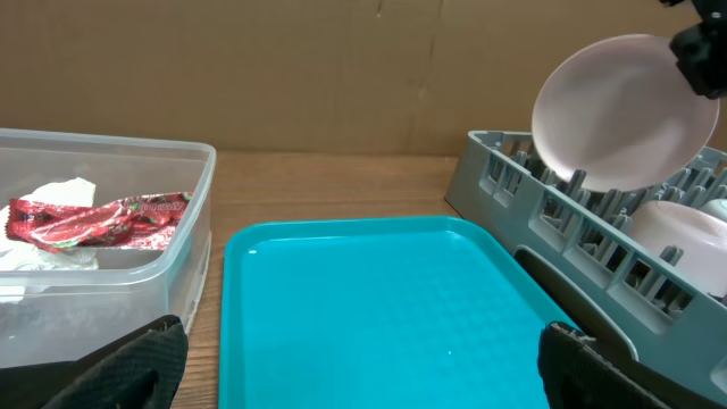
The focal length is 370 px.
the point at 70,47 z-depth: 473 mm
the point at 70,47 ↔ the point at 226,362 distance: 477 mm
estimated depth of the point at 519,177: 426 mm
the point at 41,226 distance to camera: 268 mm
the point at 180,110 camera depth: 545 mm
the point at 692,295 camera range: 265 mm
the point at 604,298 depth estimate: 325 mm
